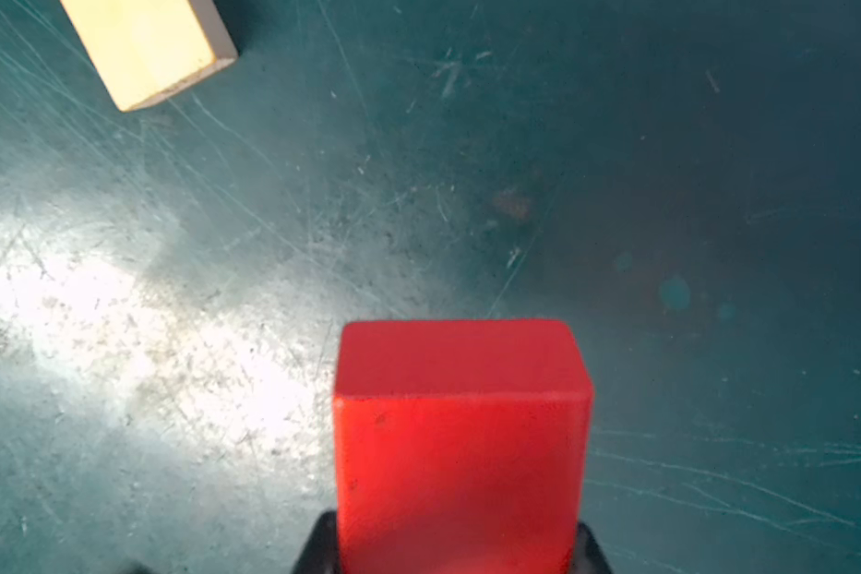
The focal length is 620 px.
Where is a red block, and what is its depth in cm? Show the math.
Position in the image: (459, 400)
Edge pixels: (339, 536), (574, 533)
Apparent span = √((574 − 339)² + (536 − 533)²) = 235 px
Physical span ≈ 2.9 cm
Depth = focal length × physical span / apparent span = 620 × 2.9 / 235 = 7.7 cm
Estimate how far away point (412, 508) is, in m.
0.08
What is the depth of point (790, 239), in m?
0.15
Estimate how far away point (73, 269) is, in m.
0.16
